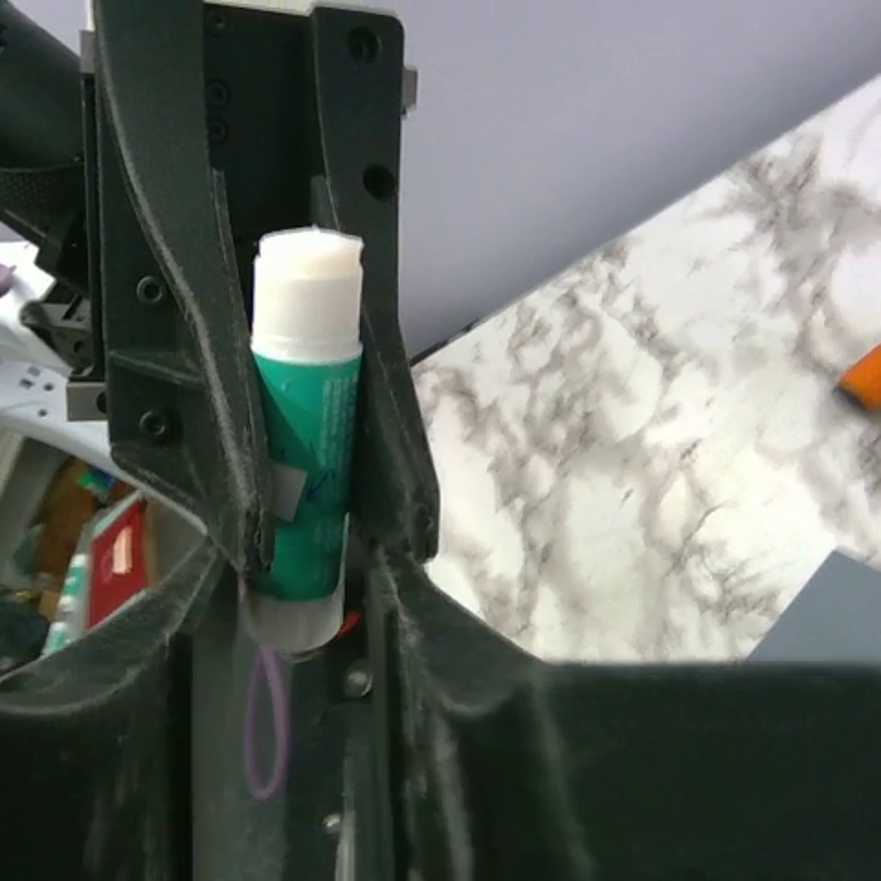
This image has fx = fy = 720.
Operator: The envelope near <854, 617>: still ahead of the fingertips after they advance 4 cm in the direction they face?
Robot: yes
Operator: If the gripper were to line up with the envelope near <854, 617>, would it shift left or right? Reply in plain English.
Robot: Measured against the claw, the envelope near <854, 617> lies right.
